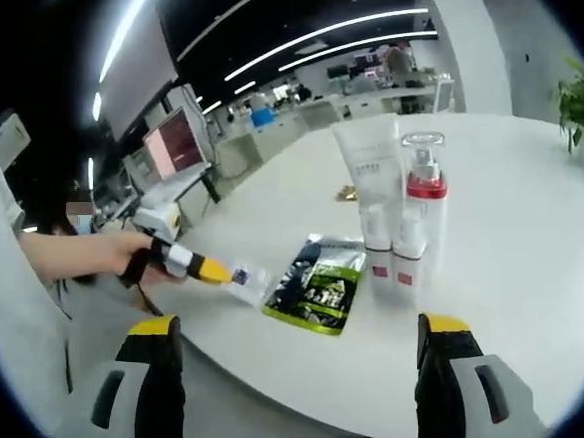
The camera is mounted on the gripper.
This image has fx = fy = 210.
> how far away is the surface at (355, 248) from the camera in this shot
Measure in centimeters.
29.8
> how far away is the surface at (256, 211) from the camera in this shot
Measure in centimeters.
54.4
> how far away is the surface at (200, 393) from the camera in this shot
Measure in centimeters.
18.2
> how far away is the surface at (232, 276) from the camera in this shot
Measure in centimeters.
29.2
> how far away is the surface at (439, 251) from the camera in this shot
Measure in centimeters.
17.6
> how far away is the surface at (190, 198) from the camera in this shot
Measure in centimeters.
199.6
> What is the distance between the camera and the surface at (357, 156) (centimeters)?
17.9
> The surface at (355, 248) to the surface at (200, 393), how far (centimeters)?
29.9
